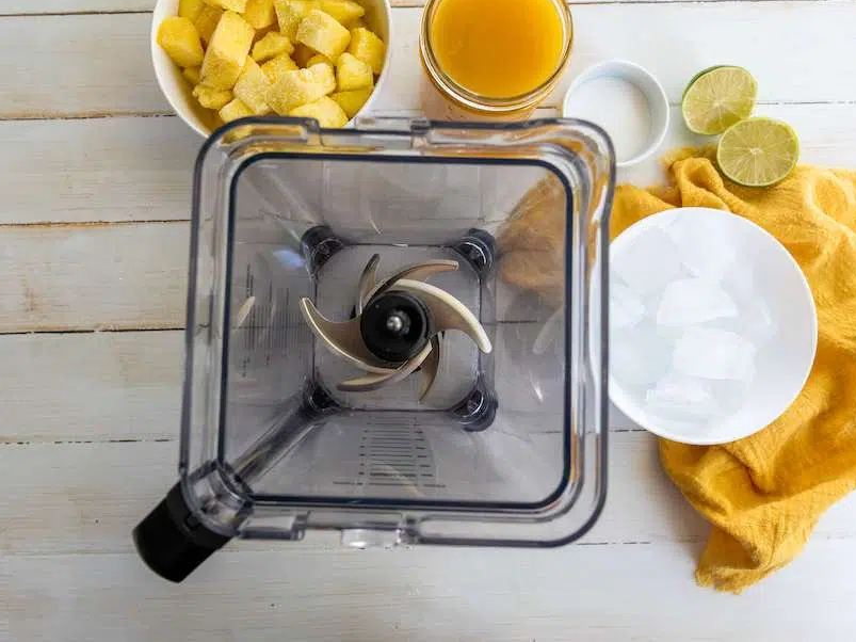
> Across, is the white bowl of ice at (707, 325) bigger than 20 centimetres?
A) Yes
B) No
B
> The lime half at (758, 151) width?
A) 5.0 centimetres
B) 10.7 centimetres
C) 2.3 centimetres
D) 1.1 centimetres
A
> I'm wondering how far the bowl of frozen mango chunks at (271, 29) is from the white bowl of ice at (707, 325).
A) 17.3 centimetres
B) 9.6 centimetres
C) 56.0 centimetres
D) 31.1 centimetres
D
> What is the distance between the camera and the blender?
A) 46.7 centimetres
B) 194.7 centimetres
C) 397.6 centimetres
D) 95.4 centimetres
A
